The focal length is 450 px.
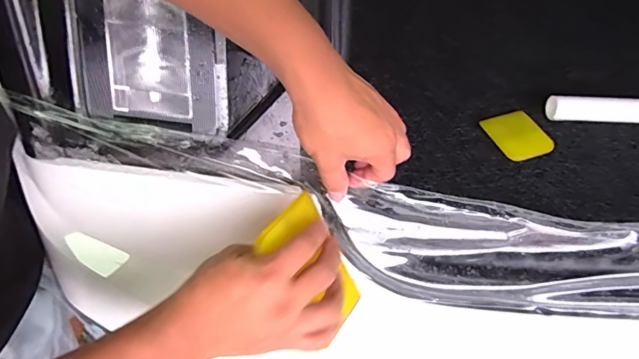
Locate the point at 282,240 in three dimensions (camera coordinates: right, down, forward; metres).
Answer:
(-0.029, 0.048, 0.351)

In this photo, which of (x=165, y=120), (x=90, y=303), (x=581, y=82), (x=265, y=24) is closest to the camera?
(x=265, y=24)

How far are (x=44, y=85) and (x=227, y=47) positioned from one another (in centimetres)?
17.4

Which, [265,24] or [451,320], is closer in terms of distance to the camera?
[265,24]

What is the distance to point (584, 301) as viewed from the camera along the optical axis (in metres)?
0.428

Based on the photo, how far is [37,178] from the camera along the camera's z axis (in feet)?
1.440

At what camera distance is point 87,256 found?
0.440m

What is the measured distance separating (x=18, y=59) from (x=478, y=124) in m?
0.499

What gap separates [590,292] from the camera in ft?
1.396

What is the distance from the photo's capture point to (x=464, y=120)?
57.2cm

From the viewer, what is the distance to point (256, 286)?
31.4cm

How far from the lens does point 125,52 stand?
409mm

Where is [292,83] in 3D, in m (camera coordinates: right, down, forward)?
(-0.019, -0.068, 0.319)

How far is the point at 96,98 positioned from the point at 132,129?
4.6 centimetres

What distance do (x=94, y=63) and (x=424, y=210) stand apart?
1.086 feet

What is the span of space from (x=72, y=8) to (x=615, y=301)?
57.3cm

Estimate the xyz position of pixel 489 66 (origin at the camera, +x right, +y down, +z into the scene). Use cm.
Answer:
(25.1, -16.6, 65.8)

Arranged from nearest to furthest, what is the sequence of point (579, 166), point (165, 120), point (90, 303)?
point (165, 120) → point (90, 303) → point (579, 166)

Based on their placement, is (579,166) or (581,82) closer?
(579,166)

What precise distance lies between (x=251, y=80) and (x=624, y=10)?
989 millimetres

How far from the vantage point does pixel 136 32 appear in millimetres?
403

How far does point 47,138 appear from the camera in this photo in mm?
424

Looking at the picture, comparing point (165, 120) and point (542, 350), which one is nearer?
point (165, 120)
